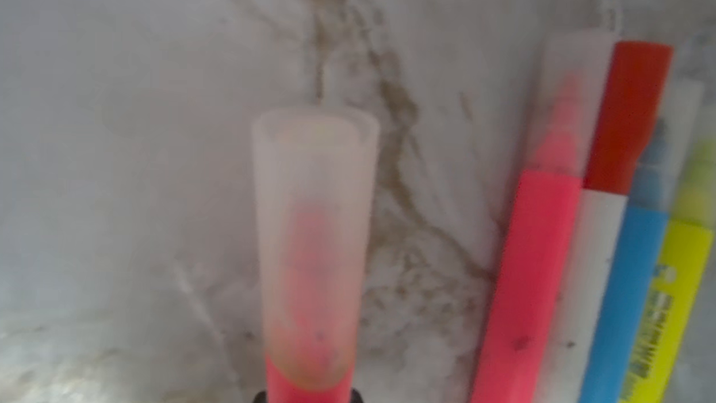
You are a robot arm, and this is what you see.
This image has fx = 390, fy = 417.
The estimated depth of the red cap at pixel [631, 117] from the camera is 104 mm.
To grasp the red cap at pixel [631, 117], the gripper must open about 16 mm.
